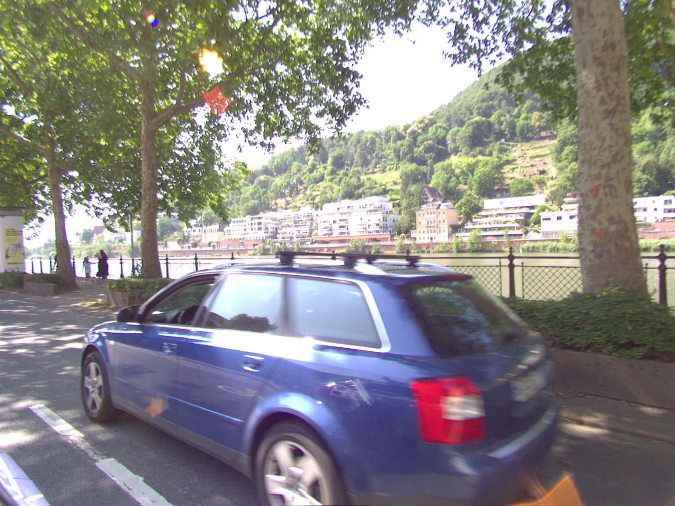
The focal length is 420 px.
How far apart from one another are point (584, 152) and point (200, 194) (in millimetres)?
18665

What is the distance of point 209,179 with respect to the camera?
22.8 metres

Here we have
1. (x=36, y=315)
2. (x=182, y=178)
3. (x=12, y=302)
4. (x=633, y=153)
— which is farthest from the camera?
(x=182, y=178)

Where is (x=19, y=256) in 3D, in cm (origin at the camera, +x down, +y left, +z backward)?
(19, 1828, -2400)

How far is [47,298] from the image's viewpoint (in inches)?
598

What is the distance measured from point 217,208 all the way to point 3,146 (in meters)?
13.7

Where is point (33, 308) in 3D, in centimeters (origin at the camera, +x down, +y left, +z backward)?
(158, 889, -1223)

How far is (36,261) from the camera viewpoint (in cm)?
3264

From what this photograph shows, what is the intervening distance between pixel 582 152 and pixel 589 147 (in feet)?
0.82

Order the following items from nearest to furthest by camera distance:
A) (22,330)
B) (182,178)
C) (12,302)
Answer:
(22,330) → (12,302) → (182,178)

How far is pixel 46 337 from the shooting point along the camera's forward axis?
7.75 metres

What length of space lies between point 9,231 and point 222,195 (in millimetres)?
11937

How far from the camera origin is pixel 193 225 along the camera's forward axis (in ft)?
70.0

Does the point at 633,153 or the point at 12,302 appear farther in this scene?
the point at 12,302

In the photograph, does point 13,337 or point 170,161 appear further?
point 170,161

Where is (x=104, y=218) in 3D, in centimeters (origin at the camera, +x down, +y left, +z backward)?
(-224, 1565, -2809)

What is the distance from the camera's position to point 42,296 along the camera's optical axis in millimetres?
15856

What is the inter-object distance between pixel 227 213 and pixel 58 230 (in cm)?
868

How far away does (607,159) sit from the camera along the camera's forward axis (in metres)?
4.74

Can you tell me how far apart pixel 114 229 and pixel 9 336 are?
884 inches

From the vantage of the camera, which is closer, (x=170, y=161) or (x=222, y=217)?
(x=170, y=161)

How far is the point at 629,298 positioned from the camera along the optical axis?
15.4 feet

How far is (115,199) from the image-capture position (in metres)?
27.4
